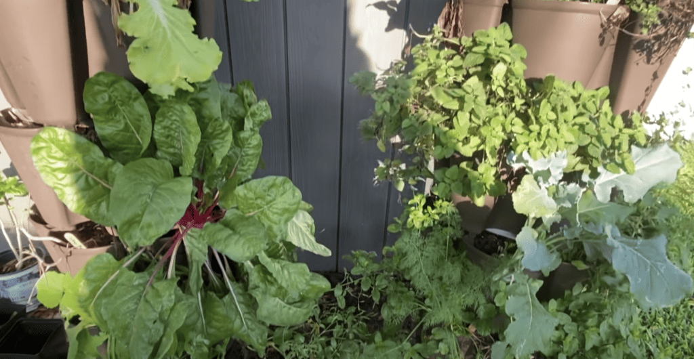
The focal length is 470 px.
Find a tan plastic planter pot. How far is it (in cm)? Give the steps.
Position in the image: (69, 252)
Opposite edges: (29, 221), (124, 256)
Size in pixels = √((124 − 29)² + (256 − 221)²) = 101 px
True size ≈ 16.0 cm
Depth = focal length × true size / size in pixels = 470 × 16.0 / 101 = 74.5 cm
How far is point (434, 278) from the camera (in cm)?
79.7
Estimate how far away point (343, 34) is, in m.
0.871
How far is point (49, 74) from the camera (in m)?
0.606
